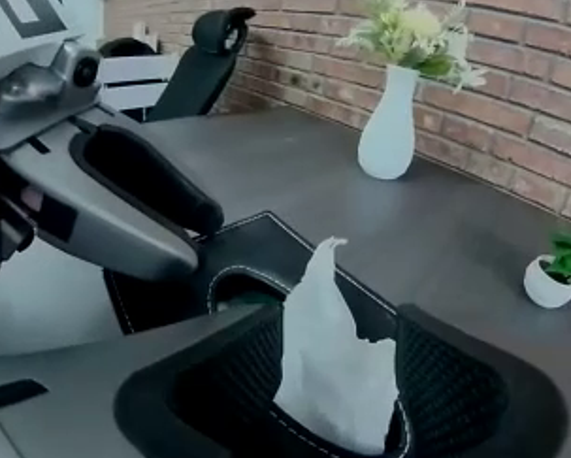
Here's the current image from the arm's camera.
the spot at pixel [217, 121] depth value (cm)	69
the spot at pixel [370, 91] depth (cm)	64
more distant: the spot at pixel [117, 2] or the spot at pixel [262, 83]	spot at pixel [117, 2]
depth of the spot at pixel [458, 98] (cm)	49
